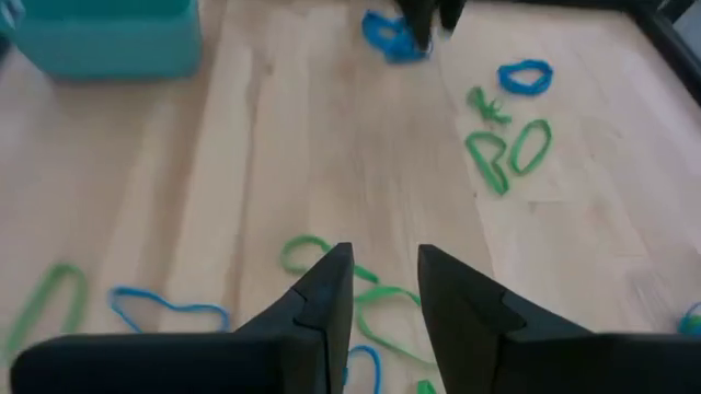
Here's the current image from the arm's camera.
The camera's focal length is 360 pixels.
| the teal basket near 85,38 depth along approach from the fingertips | 8 in |
| alignment offset from the tool axis to the teal basket near 85,38 | 9 in left, 3 in up |
